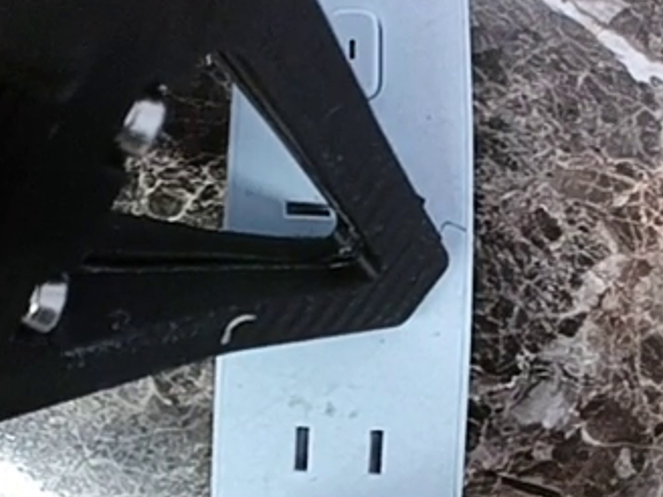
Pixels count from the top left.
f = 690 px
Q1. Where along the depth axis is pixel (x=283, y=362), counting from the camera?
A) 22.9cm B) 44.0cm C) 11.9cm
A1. C

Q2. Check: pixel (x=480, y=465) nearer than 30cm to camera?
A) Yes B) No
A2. A

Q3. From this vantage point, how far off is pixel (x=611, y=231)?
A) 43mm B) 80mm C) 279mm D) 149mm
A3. D

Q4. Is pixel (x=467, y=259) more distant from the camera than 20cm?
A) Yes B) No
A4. B

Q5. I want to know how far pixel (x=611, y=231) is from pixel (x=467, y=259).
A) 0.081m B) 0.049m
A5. B

